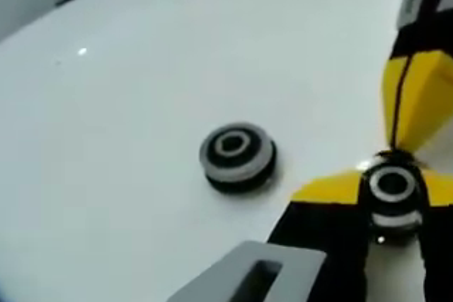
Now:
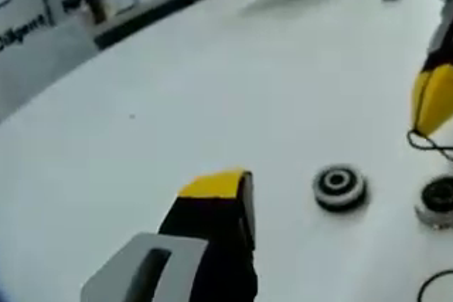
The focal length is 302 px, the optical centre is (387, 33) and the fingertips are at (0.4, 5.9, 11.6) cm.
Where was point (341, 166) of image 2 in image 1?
[242, 126]
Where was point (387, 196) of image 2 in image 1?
[308, 179]
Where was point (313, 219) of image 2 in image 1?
[199, 200]
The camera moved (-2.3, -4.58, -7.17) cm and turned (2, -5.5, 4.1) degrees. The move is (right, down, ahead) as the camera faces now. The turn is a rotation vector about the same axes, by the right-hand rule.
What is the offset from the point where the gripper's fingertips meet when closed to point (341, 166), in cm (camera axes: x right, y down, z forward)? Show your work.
Same point in image 1: (242, 126)
Lens distortion: too large to triangulate
Depth by eye ≈ 22.7 cm
Right of the camera ≈ -3.8 cm
Down from the camera ≈ 10.8 cm
From the fingertips = (right, down, depth) − fingertips = (-3.8, 10.8, 22.7) − (0.4, 5.9, 11.6) = (-4.2, 4.9, 11.1) cm
Between the fingers? no
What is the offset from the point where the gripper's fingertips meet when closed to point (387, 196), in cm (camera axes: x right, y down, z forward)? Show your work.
Same point in image 1: (308, 179)
Lens distortion: too large to triangulate
Depth by eye ≈ 21.7 cm
Right of the camera ≈ 0.0 cm
Down from the camera ≈ 13.0 cm
From the fingertips = (right, down, depth) − fingertips = (0.0, 13.0, 21.7) − (0.4, 5.9, 11.6) = (-0.4, 7.1, 10.1) cm
Between the fingers? no
